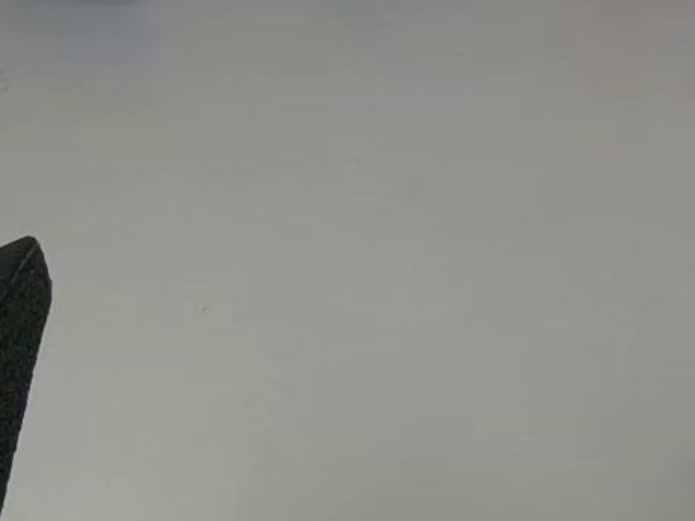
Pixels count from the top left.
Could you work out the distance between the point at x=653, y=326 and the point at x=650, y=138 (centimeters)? 11.3 cm
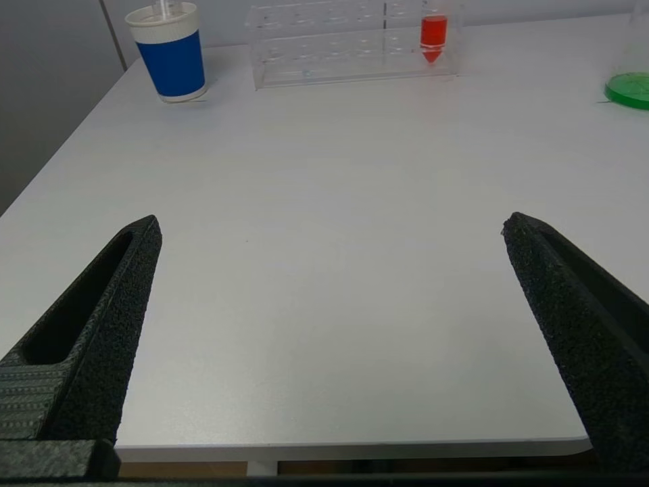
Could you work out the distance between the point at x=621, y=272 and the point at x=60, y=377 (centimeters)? 31.7 cm
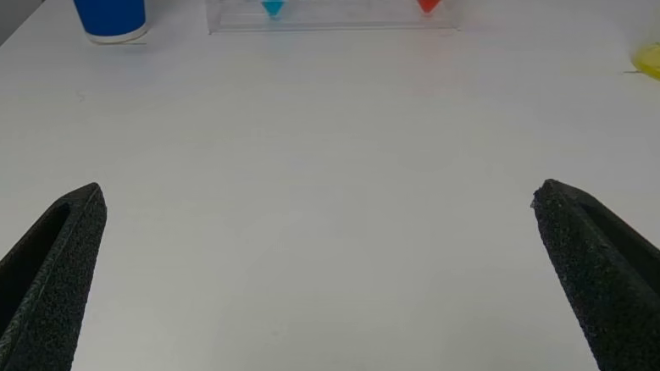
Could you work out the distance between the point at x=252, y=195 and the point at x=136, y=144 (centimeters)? 10.6 cm
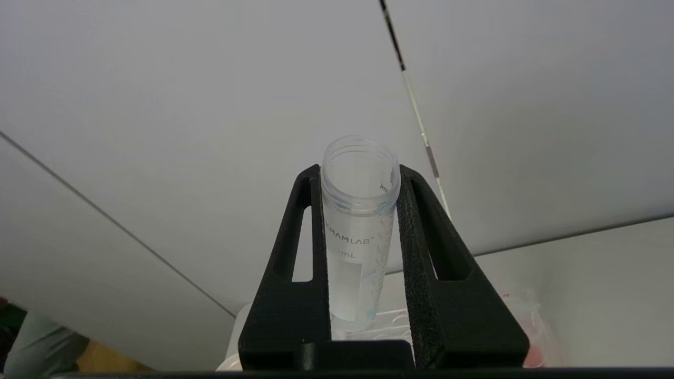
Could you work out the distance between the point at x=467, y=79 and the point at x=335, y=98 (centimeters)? 12.4 cm
